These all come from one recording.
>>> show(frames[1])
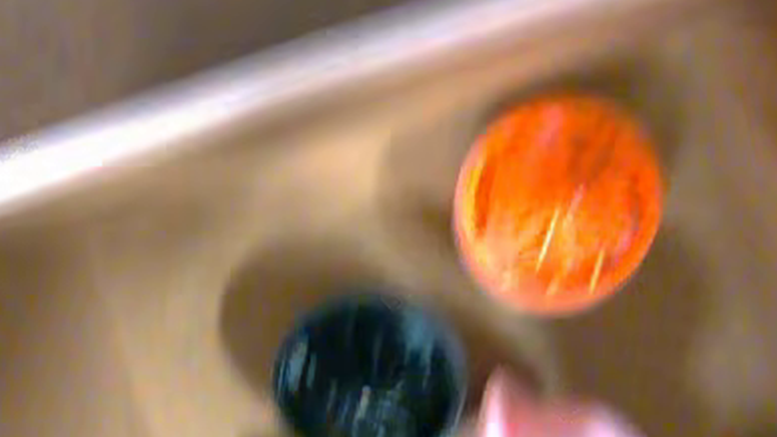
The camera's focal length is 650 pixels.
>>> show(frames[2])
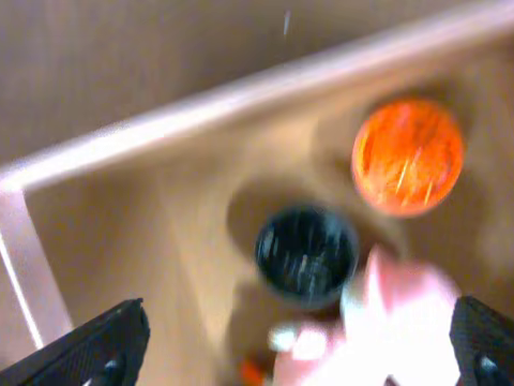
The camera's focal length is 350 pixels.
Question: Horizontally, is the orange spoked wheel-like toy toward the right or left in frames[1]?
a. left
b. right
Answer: b.

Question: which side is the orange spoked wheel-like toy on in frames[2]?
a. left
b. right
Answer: b.

